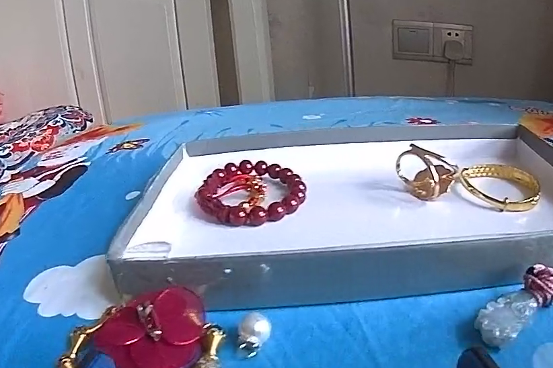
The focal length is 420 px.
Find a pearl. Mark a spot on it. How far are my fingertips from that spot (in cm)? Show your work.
Where the fingertips would meet: at (285, 345), depth ≈ 13.1 cm
Pearl: at (255, 330), depth ≈ 16.9 cm
Ahead = object depth - fingertip depth = 16.9 - 13.1 = 3.8 cm
Right of the fingertips ≈ -1.3 cm
Down from the fingertips ≈ 0.4 cm
Total distance = √(ahead² + right² + down²) = √(3.8² + (-1.3)² + 0.4²) = 4.0 cm
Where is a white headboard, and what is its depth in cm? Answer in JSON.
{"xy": [74, 16], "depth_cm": 83.1}
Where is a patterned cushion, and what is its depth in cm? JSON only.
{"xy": [20, 149], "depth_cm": 59.7}
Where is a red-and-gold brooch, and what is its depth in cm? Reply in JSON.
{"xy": [153, 341], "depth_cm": 15.4}
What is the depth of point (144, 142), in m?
0.43
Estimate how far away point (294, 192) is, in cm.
27.4
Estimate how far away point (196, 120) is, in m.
0.48
